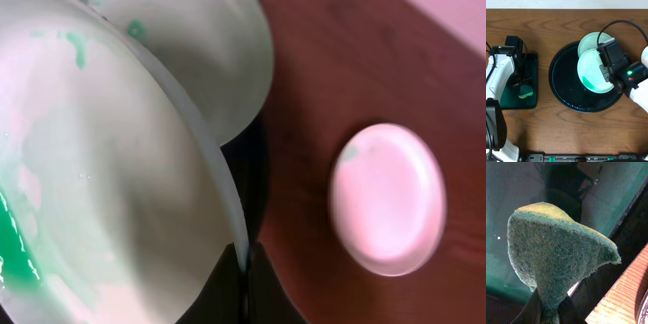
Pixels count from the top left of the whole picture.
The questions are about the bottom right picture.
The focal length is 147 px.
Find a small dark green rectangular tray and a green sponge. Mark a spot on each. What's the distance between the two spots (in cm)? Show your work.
Small dark green rectangular tray: pixel (494, 211), depth ≈ 14.4 cm
Green sponge: pixel (555, 256), depth ≈ 7.2 cm
Gap across the image ≈ 6.9 cm
Depth gap = 14.4 - 7.2 = 7.2 cm
Straight-line distance = √(gap across the image² + depth gap²) = √(6.9² + 7.2²) = 10.0 cm
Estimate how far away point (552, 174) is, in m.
0.128
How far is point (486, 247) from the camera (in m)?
0.162
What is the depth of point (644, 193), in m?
0.126
